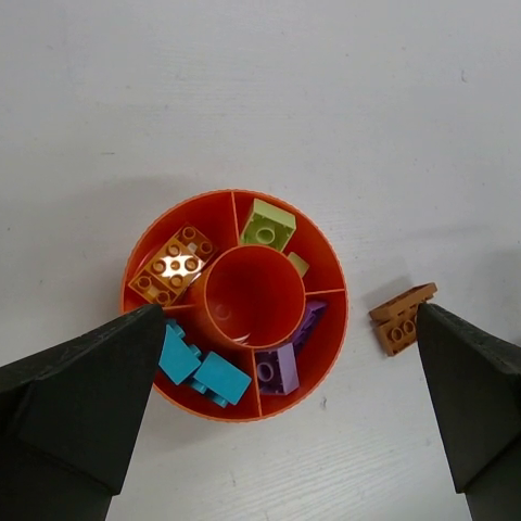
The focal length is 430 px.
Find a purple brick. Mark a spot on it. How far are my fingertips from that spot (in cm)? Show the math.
Where the fingertips would meet: at (287, 313), depth ≈ 14.9 cm
Purple brick: at (316, 308), depth ≈ 30.0 cm
Forward = object depth − fingertip depth = 30.0 − 14.9 = 15.1 cm
Right of the fingertips ≈ 1.5 cm
Down from the fingertips ≈ 1.3 cm
Total distance = √(forward² + right² + down²) = √(15.1² + 1.5² + 1.3²) = 15.2 cm
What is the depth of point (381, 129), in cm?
46.7
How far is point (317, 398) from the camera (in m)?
0.375
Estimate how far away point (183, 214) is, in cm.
27.9
